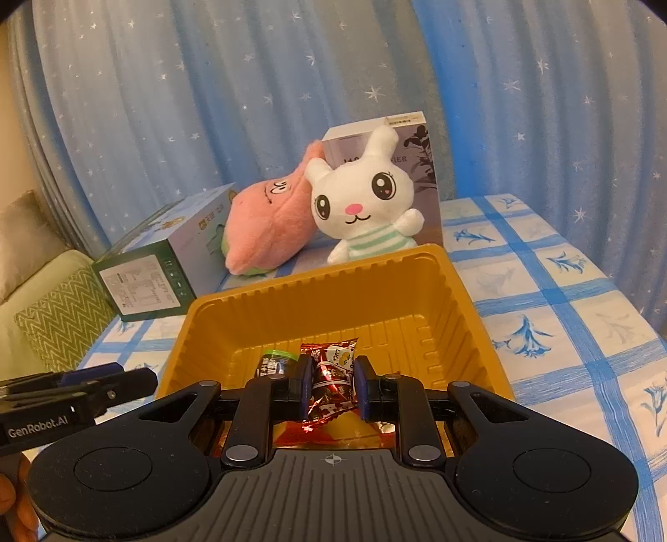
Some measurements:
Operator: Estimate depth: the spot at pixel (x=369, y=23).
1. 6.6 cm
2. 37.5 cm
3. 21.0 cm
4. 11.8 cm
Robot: 2
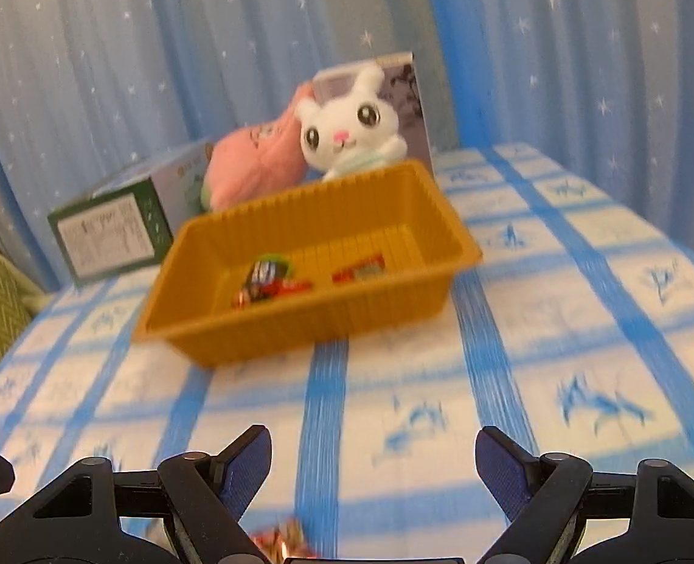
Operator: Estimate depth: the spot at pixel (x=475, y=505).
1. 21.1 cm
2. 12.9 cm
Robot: 1
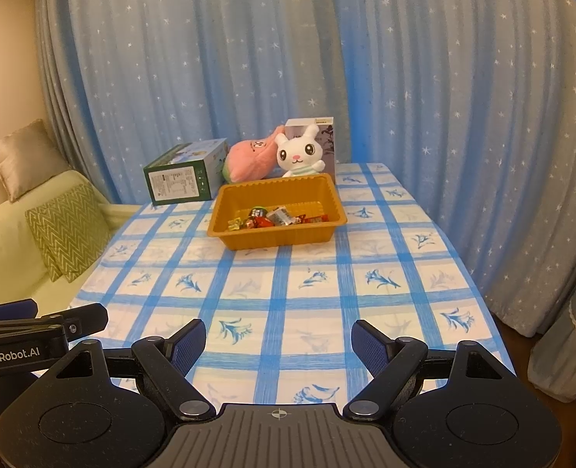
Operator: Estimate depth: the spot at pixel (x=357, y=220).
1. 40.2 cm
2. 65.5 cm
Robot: 2
